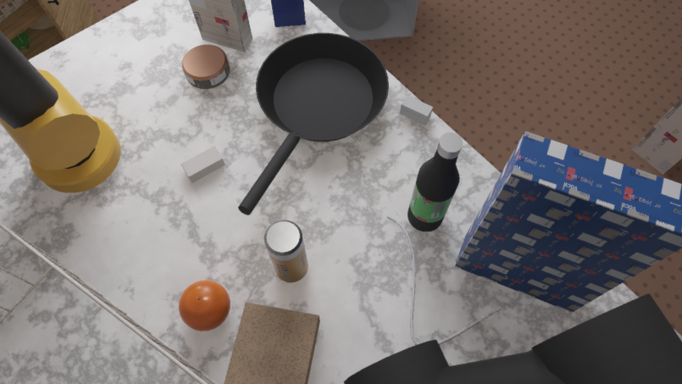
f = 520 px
* **the block at column 416, row 110 camera range:** 92 centimeters
* **further back: the pan at column 317, row 95 or the bottle at column 435, row 185:** The pan
* **the point at column 325, row 364/the point at column 235, row 75 closer to camera:** The point at column 325, row 364
* **the point at column 457, row 103 camera distance:** 208 centimeters
* **the point at column 678, row 262 depth from viewpoint:** 178 centimeters
* **estimated 3D distance, the pan at column 317, row 95 to the block at column 416, row 110:** 19 centimeters
